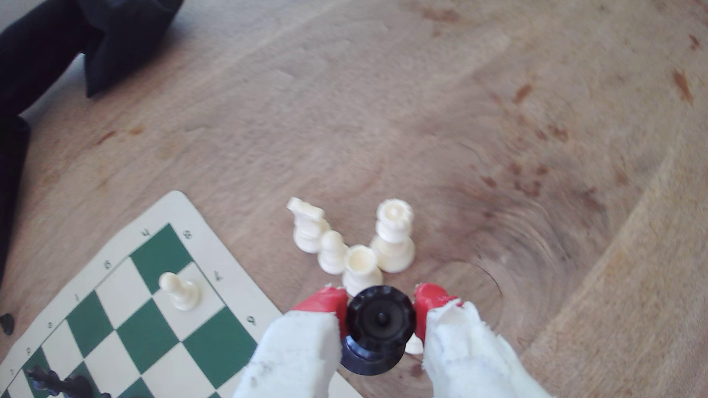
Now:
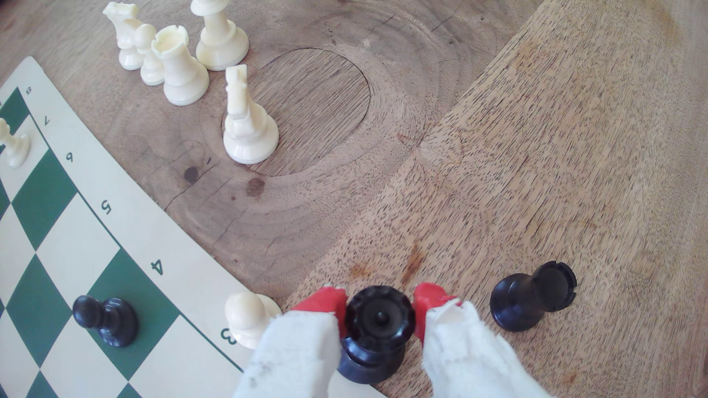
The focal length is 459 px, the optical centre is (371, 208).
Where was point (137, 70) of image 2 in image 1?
[314, 254]
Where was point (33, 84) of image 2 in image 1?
[192, 229]
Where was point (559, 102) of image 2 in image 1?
[628, 304]
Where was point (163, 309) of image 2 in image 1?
out of view
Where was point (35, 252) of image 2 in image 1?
[220, 391]
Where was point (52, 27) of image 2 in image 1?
[201, 165]
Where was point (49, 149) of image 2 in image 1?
[227, 306]
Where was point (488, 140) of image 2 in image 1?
[576, 340]
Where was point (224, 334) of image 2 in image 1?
out of view
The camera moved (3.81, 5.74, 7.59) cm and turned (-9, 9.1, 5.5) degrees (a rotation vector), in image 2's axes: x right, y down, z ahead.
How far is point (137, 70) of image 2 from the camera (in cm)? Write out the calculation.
Same point in image 1: (314, 254)
Lens distortion: too large to triangulate
Estimated depth ≈ 18.2 cm
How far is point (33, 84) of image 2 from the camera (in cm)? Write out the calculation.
Same point in image 1: (192, 229)
Lens distortion: too large to triangulate
Estimated depth ≈ 17.6 cm
